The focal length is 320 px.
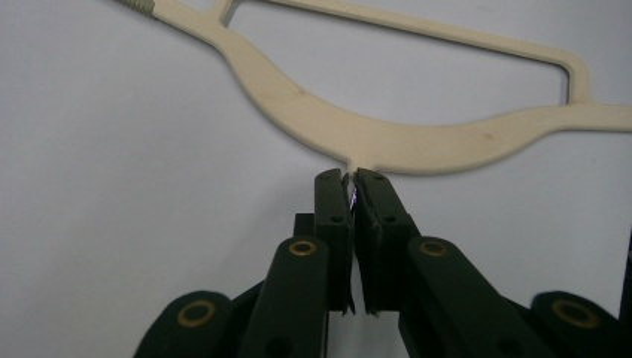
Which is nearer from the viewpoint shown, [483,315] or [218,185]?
[483,315]

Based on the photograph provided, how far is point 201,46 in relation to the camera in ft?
0.45

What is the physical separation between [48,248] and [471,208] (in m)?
0.14

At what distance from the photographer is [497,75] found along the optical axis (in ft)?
0.43

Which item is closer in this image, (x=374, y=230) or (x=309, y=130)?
(x=374, y=230)

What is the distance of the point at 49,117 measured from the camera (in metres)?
0.13

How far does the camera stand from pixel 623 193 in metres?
0.12

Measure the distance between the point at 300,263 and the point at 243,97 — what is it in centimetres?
8.6

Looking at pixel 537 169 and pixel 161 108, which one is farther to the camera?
pixel 161 108

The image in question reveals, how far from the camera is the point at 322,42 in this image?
0.14 metres

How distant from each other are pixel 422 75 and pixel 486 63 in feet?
0.09

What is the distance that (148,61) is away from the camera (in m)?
0.13

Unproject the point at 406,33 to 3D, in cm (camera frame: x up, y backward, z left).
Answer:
(6.2, -13.8, -3.9)

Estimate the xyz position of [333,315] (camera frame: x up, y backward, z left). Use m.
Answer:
(-0.040, -0.093, -0.005)

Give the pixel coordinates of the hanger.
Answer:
(388, 134)

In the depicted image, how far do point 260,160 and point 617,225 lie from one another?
0.418 ft

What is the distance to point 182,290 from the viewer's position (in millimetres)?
104

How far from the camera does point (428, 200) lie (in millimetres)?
103
